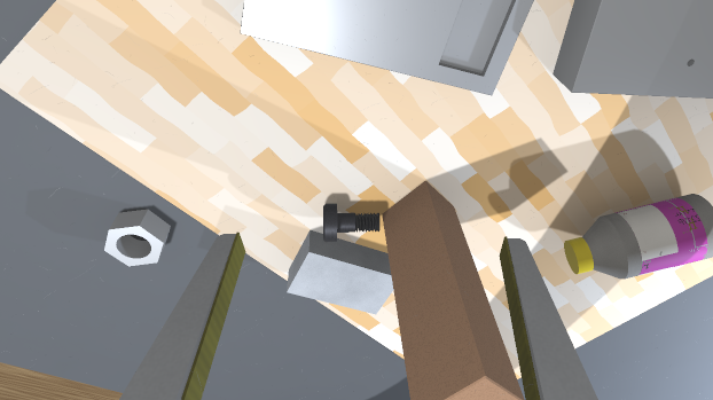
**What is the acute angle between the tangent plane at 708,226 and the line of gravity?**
45 degrees

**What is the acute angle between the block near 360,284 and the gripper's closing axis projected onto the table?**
27 degrees

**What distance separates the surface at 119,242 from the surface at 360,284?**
7.6 inches

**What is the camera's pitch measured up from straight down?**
37 degrees

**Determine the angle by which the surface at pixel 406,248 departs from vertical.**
0 degrees

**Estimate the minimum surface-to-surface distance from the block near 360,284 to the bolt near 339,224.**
0.4 inches

